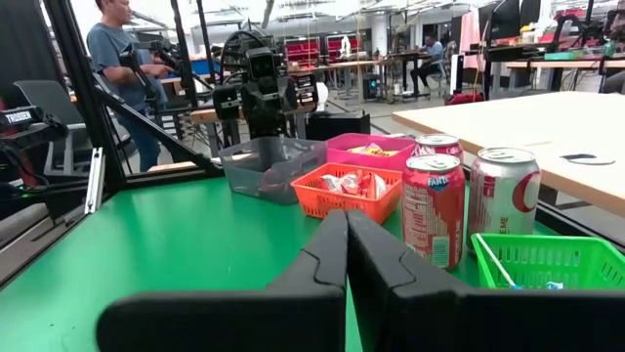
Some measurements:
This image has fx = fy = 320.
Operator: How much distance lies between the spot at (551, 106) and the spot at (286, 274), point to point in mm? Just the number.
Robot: 1274
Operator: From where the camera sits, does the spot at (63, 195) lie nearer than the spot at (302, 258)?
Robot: nope
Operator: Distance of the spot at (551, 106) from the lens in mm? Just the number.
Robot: 1032
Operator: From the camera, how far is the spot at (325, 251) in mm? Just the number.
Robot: 74
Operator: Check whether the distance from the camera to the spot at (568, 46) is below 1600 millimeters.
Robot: nope
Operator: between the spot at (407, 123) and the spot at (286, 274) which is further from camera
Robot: spot at (407, 123)
